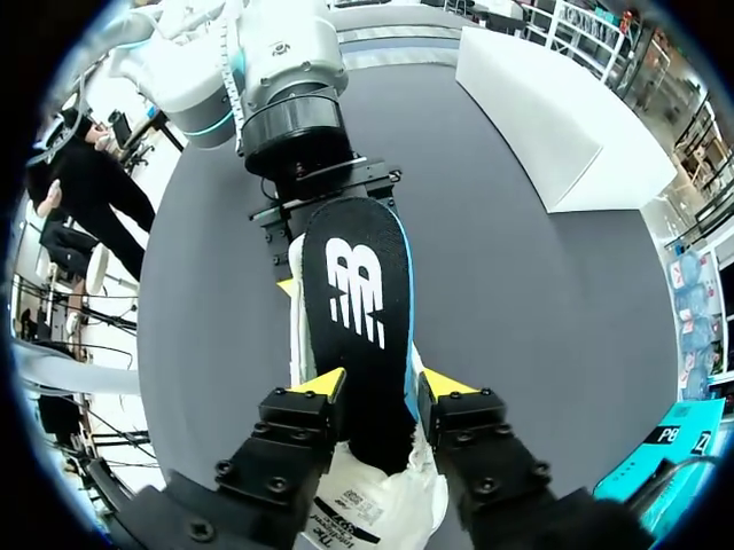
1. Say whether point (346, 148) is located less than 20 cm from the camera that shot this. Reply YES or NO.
YES
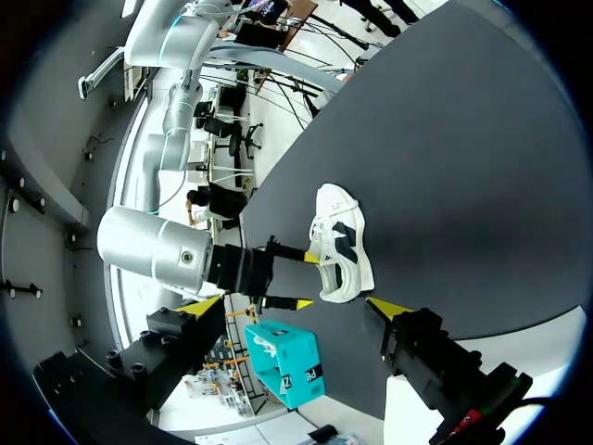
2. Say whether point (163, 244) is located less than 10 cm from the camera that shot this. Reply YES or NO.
NO
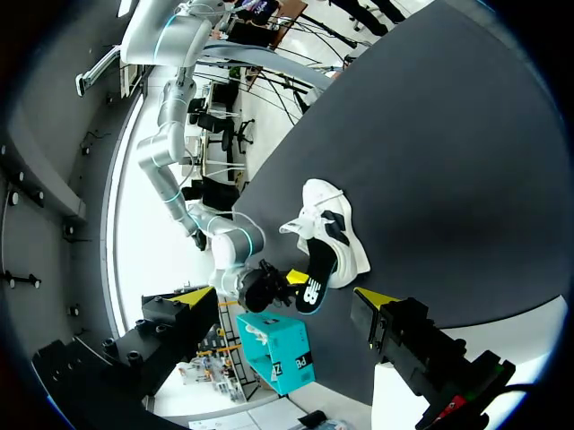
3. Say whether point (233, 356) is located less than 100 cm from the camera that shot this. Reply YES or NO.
NO
